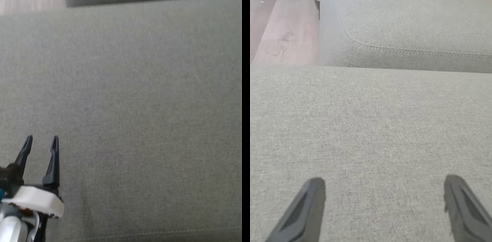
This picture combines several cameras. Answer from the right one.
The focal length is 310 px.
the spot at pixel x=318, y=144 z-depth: 0.245 m
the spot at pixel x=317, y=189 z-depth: 0.095 m
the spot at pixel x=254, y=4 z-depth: 1.960 m
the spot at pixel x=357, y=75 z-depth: 0.372 m
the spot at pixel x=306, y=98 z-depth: 0.308 m
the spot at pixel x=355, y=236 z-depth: 0.176 m
